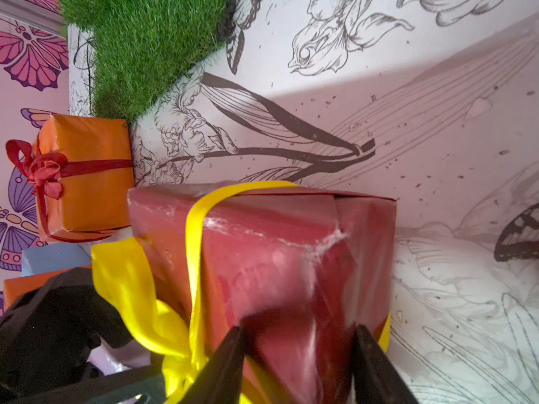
Give me the in-plane correction for aiming the gripper at the dark red gift box at (x=297, y=246). A rough figure will do. Tell me briefly.
It needs 0 mm to the left and 46 mm up.

How far left or right should I steer the arm to line up with the yellow ribbon? A rough figure will do. Tell me briefly.
Maybe 83 mm to the left.

The yellow ribbon: how far above or below the gripper axis, as the wrist camera sees it? A rough figure will do. Tell me briefly.
A correction of 5 mm up.

How far is the yellow ribbon beyond where the jaws currently end, along the gripper axis? A rough figure will do. Tell me briefly.
Looks like 25 mm.

